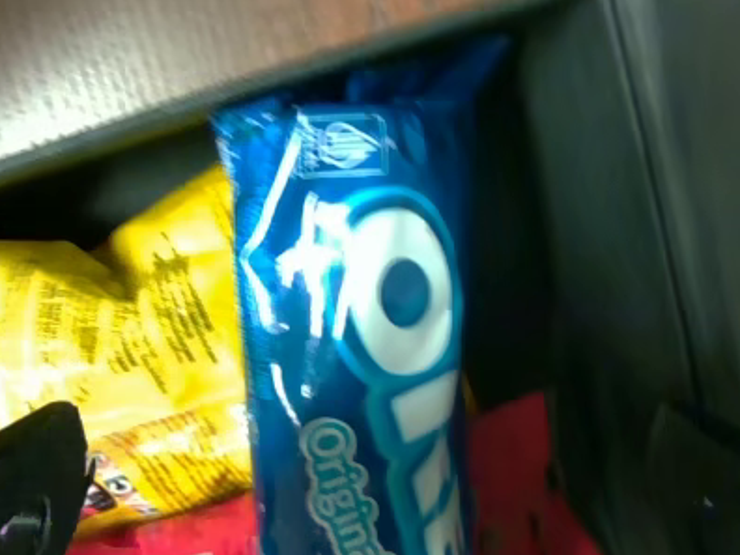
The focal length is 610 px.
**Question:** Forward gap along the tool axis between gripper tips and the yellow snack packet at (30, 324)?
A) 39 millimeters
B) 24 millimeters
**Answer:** A) 39 millimeters

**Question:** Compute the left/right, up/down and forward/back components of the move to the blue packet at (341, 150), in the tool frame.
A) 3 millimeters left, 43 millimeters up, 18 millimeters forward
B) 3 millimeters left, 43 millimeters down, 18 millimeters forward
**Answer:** A) 3 millimeters left, 43 millimeters up, 18 millimeters forward

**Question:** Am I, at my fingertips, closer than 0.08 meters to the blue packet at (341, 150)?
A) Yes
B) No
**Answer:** A) Yes

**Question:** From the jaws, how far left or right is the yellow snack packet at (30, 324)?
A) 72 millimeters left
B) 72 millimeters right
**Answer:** A) 72 millimeters left

